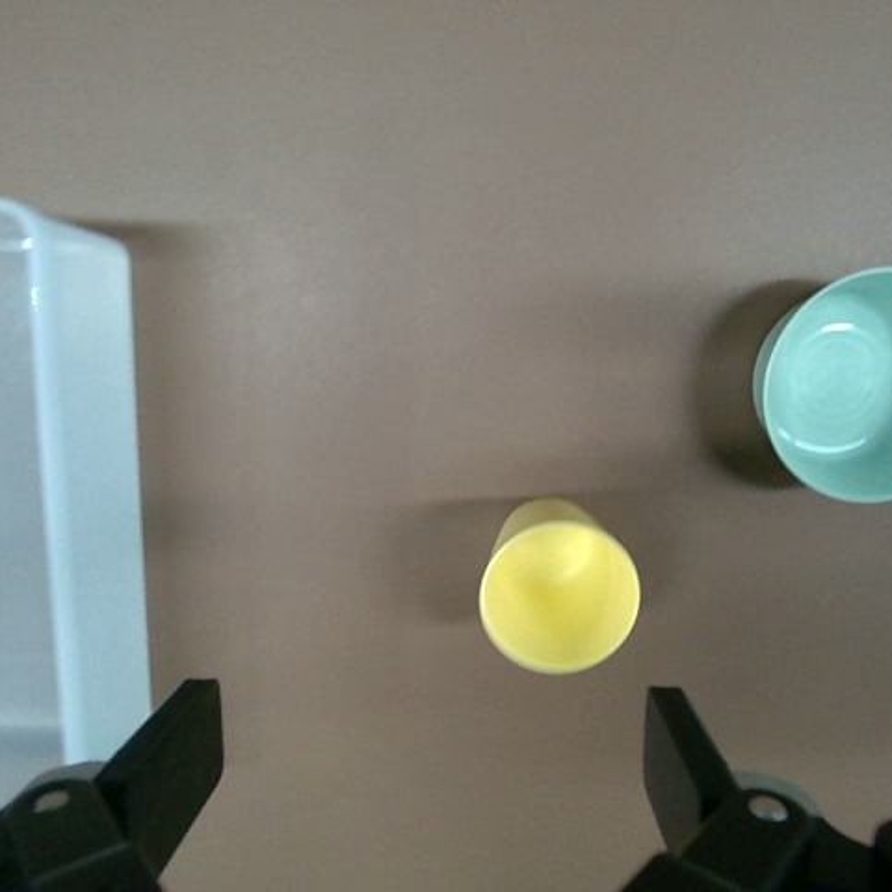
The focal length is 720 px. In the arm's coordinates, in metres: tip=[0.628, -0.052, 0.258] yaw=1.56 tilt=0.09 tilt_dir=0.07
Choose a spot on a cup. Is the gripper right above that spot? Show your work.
Cup: pixel (560, 595)
Going straight down, the gripper lands at: (458, 483)
Gap right in the image ≈ 0.058 m
Gap up in the image ≈ -0.067 m
Image right, in the arm's axes = (cos(yaw), sin(yaw)) = (cos(1.56), sin(1.56)) = (0.011, 1.000)
Image up, in the arm's axes = (-sin(yaw), cos(yaw)) = (-1.000, 0.011)
Move = gap right * image right + gap up * image up = 0.058 * (0.011, 1.000) + (-0.067) * (-1.000, 0.011) = (0.068, 0.057) m
New position = tip + move = (0.628, -0.052) + (0.068, 0.057) = (0.696, 0.005) m
Distance to move = sqrt(0.068^2 + 0.057^2) = 0.089 m
Lined up (within 0.02 m)? 0.089 >= 0.02, so no
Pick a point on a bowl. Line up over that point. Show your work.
Bowl: pixel (876, 383)
Going straight down, the gripper lands at: (458, 483)
Gap right in the image ≈ 0.238 m
Gap up in the image ≈ 0.053 m
Image right, in the arm's axes = (cos(yaw), sin(yaw)) = (cos(1.56), sin(1.56)) = (0.011, 1.000)
Image up, in the arm's axes = (-sin(yaw), cos(yaw)) = (-1.000, 0.011)
Move = gap right * image right + gap up * image up = 0.238 * (0.011, 1.000) + 0.053 * (-1.000, 0.011) = (-0.050, 0.239) m
New position = tip + move = (0.628, -0.052) + (-0.050, 0.239) = (0.578, 0.187) m
Distance to move = sqrt((-0.050)^2 + 0.239^2) = 0.244 m
Lined up to begin with (within 0.02 m)? 0.244 >= 0.02, so no
